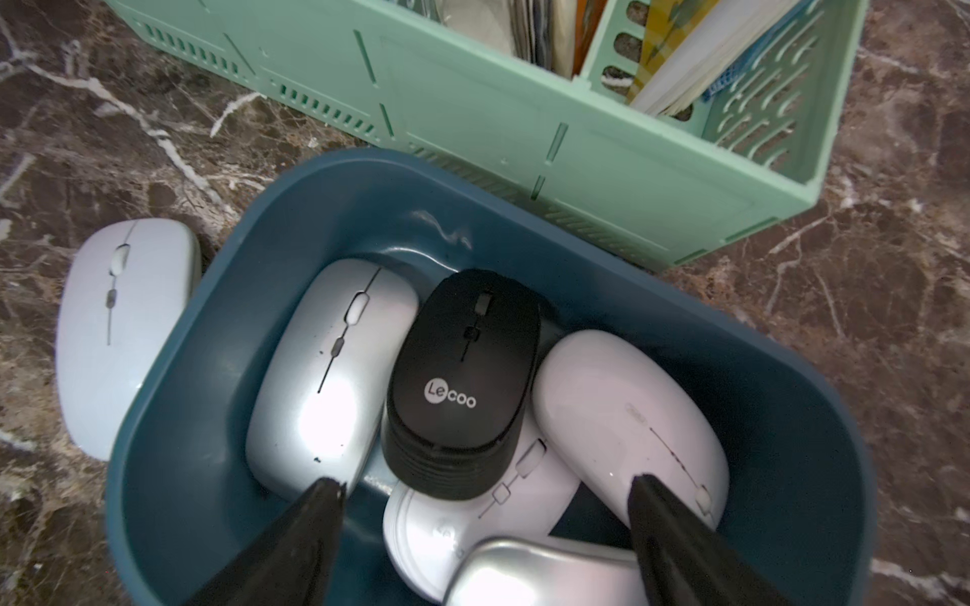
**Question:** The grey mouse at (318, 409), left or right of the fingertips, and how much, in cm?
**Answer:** Approximately 7.3 centimeters left.

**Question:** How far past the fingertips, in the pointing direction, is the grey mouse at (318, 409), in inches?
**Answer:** About 2.0 inches, forward only.

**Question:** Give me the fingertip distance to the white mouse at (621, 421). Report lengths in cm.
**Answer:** About 7.3 centimeters from the white mouse at (621, 421).

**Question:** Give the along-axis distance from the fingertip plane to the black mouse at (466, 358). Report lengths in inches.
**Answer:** Roughly 2.1 inches ahead of the tips.

